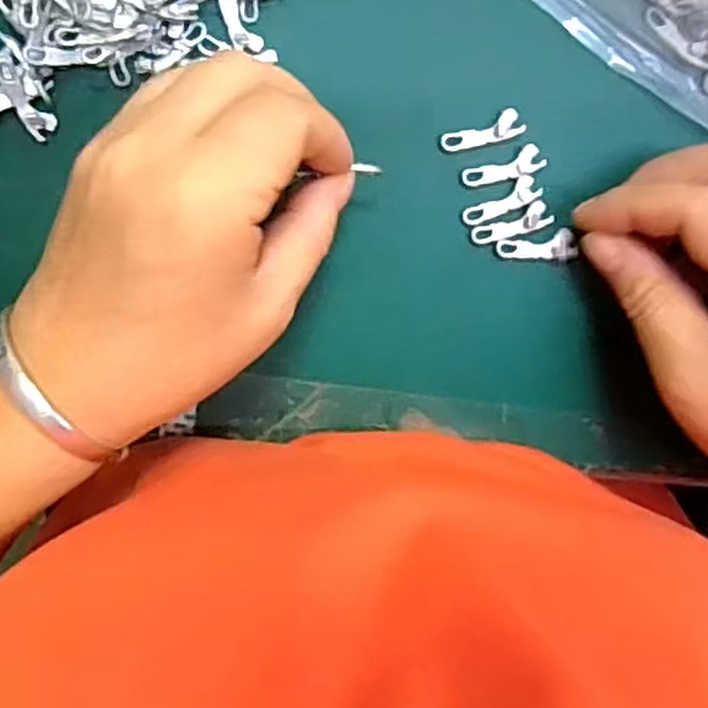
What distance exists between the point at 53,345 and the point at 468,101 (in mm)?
160

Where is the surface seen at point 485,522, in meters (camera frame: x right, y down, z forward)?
(0.035, 0.045, 0.217)

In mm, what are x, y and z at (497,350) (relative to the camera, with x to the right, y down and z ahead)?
(52, -2, 284)

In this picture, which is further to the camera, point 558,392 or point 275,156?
point 558,392

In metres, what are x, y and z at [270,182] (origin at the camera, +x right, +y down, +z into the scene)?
(-0.022, -0.044, 0.191)

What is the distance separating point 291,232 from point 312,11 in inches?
3.44

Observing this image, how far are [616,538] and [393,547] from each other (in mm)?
66

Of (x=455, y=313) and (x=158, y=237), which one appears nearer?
(x=158, y=237)

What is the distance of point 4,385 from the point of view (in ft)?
0.655

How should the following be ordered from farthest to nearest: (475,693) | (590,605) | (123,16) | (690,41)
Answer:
(690,41) → (123,16) → (590,605) → (475,693)

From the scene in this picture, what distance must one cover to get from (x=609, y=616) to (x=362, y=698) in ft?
0.210

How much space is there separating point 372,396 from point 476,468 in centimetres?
5.1

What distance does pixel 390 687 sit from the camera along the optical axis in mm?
176

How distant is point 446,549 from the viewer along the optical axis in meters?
0.206

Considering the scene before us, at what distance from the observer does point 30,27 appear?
9.19 inches

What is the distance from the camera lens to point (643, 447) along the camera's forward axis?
30.1cm

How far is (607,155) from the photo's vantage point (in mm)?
268

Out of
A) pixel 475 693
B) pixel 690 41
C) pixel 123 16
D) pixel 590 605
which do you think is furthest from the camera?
pixel 690 41

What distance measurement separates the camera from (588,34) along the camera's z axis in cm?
26.0

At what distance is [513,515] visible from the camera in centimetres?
22.3

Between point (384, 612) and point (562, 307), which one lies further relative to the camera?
point (562, 307)

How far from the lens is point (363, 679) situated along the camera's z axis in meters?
0.177

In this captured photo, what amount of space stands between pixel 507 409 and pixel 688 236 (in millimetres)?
94
